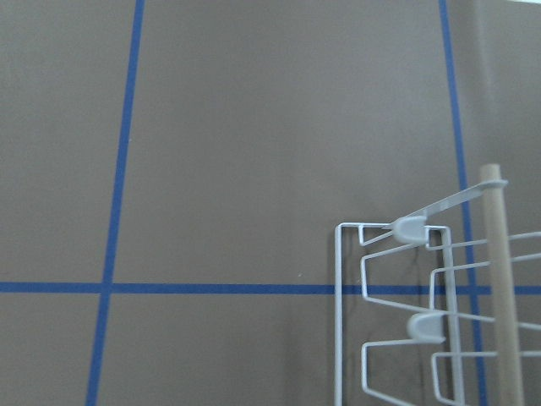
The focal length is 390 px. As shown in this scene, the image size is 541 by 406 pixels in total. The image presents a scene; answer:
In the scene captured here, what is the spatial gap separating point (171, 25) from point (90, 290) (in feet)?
1.05

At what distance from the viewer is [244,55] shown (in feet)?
1.58

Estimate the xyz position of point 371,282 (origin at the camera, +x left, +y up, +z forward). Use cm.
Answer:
(-11.1, -8.6, 43.2)

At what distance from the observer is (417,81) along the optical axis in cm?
50.8

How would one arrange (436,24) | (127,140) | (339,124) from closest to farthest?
1. (127,140)
2. (339,124)
3. (436,24)

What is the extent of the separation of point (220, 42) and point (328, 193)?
227 mm

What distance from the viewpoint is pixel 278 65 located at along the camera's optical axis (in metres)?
0.48

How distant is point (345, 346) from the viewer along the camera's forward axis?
0.41m

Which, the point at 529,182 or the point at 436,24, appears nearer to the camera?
the point at 529,182

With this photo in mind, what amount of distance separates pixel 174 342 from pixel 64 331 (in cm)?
10.6

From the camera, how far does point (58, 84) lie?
1.445 feet

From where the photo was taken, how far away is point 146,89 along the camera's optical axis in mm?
453

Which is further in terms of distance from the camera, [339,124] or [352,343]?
[339,124]

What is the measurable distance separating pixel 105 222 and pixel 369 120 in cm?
32.7

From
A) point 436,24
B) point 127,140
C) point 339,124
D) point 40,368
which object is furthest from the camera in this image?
point 436,24

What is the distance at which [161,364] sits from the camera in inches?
15.11

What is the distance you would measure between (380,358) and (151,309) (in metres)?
0.24

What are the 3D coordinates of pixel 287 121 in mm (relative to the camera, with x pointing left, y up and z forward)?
(-21, 99, 467)

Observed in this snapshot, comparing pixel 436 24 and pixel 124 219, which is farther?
pixel 436 24

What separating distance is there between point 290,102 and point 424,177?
186 millimetres

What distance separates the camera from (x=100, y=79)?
0.45m

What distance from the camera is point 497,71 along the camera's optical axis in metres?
0.53

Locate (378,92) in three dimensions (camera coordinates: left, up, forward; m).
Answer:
(-0.136, 0.141, 0.495)
